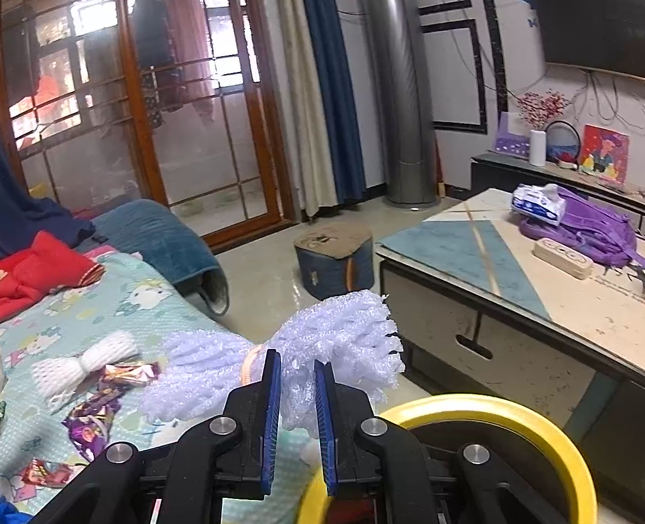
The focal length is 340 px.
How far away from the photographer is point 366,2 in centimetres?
181.8

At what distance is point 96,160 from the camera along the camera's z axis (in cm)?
153.1

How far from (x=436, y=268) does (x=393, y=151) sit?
171.8cm

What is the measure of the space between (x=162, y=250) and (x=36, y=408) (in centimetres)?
75.6

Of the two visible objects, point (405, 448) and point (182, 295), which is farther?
point (182, 295)

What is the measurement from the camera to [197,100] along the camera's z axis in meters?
1.806

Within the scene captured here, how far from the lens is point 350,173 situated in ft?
7.241

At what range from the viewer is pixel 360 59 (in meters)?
2.095

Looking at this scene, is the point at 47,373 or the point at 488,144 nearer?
the point at 47,373

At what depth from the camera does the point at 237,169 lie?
6.967 feet

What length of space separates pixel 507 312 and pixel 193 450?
65.6 cm

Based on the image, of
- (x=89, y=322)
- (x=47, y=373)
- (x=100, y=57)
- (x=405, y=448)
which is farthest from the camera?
(x=100, y=57)

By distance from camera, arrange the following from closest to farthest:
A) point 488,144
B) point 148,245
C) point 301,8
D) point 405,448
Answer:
point 405,448 < point 148,245 < point 301,8 < point 488,144

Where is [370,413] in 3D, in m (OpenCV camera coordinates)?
(0.014, 0.042, 0.087)

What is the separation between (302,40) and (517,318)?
75.14 inches

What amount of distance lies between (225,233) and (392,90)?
1487mm

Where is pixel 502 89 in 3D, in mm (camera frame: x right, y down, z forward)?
(1184, -1124, 1738)

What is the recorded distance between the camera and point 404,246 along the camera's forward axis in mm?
839

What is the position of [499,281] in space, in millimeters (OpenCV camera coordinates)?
(381, 37, 645)

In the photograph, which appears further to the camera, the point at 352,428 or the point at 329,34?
the point at 329,34

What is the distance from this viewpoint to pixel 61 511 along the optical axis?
1.39 inches

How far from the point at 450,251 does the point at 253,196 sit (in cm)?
172.4

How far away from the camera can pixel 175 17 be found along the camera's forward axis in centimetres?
151.3
